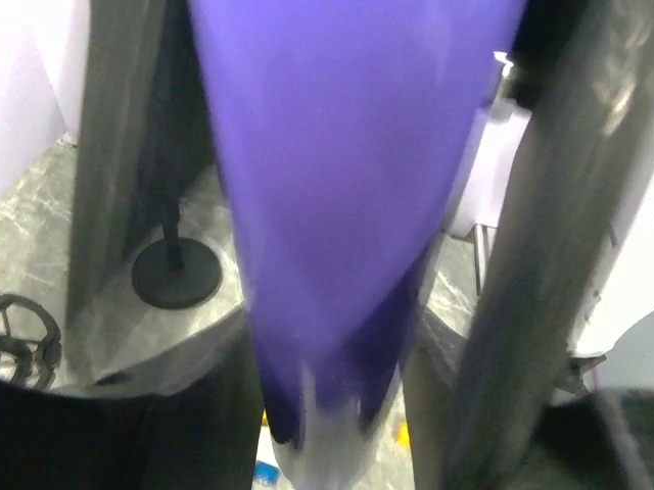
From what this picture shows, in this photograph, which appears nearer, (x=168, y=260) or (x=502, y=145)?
(x=168, y=260)

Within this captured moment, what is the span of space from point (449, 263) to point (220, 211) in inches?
14.44

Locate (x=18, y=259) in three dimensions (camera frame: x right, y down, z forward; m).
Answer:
(-0.391, 0.019, 0.582)

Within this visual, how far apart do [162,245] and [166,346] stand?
14.5 centimetres

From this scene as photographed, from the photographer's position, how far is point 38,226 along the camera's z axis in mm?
619

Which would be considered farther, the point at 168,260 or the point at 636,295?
the point at 168,260

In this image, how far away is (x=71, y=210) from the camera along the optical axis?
2.119ft

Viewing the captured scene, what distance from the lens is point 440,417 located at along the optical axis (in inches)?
3.02

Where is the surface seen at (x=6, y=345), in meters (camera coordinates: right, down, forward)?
(-0.203, 0.064, 0.290)

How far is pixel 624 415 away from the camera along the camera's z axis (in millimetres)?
32

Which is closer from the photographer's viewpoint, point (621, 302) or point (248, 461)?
point (248, 461)

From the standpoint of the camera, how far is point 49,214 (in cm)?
63.6

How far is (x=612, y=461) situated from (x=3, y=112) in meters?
0.78

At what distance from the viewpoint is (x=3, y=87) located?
2.016 feet

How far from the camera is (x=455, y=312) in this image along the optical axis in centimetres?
63.3

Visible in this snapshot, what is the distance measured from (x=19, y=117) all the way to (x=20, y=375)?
514mm

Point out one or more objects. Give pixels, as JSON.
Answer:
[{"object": "tapered handle", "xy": [332, 184]}]

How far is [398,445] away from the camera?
1.637 feet
